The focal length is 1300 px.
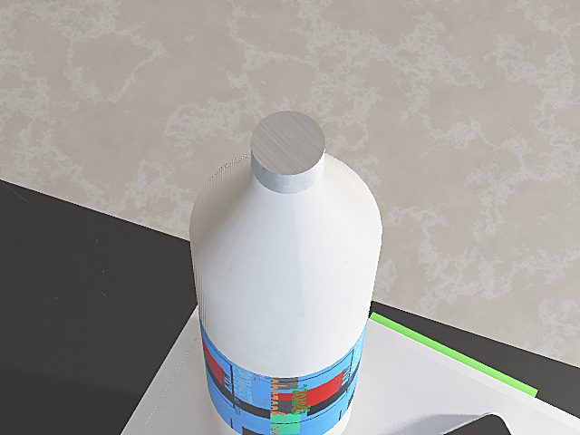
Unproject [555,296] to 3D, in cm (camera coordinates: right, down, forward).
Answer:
(39.6, 11.8, 194.2)

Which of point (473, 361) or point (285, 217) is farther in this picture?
point (473, 361)

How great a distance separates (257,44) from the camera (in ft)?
7.011

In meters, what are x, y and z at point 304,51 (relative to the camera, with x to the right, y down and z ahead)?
(0.023, -0.273, 2.133)

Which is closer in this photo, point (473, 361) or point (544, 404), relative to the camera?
point (544, 404)

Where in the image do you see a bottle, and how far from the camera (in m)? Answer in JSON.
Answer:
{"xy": [284, 282], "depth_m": 0.561}

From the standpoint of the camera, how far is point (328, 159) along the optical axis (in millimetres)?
564

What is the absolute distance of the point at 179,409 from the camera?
79.6cm

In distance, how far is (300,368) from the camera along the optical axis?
0.632m

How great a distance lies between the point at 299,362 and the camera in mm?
625

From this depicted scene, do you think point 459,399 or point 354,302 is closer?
point 354,302

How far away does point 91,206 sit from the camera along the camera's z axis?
6.557 ft

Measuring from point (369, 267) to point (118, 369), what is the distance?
24.63 inches

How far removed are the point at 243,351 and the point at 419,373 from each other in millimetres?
215

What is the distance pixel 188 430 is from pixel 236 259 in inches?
10.05

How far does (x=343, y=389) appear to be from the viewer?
0.701 metres

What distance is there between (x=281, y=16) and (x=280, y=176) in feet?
5.498

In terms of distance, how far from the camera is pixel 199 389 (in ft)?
2.630
